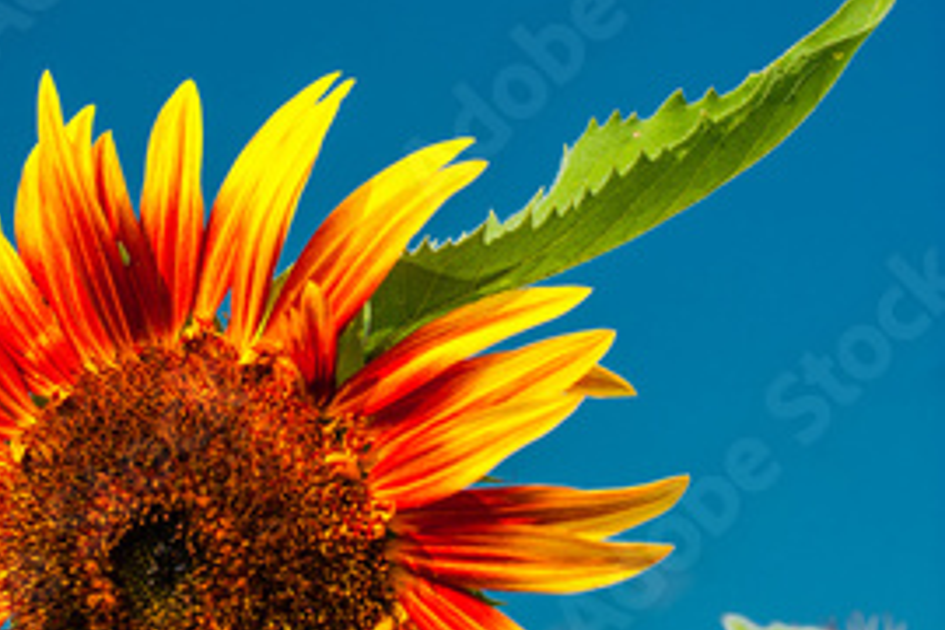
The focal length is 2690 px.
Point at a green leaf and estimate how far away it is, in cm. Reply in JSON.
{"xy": [628, 180], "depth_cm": 45.3}
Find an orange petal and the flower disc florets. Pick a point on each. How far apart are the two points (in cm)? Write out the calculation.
Orange petal: at (537, 512), depth ~ 46.5 cm
Flower disc florets: at (194, 551), depth ~ 47.8 cm
Gap across the image ~ 6.1 cm
Depth gap = 47.8 - 46.5 = 1.3 cm
Straight-line distance = sqrt(gap across the image**2 + depth gap**2) = sqrt(6.1**2 + 1.3**2) = 6.2 cm
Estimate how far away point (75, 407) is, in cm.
50.1
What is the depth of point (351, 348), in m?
0.48
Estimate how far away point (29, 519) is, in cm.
49.9
